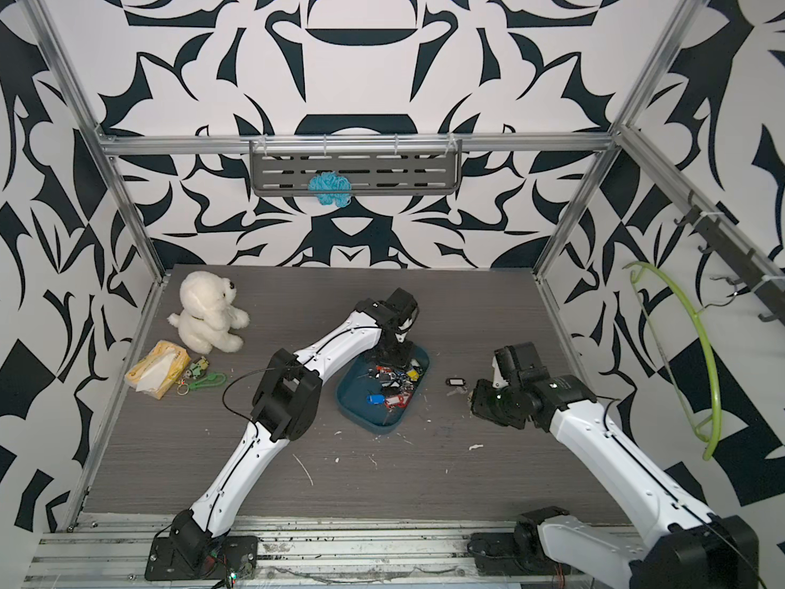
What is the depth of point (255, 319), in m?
1.108
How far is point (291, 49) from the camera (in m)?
0.805
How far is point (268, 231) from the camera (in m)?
1.156
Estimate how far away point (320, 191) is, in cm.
92.5
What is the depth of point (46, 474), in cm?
79.2
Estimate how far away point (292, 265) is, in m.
1.251
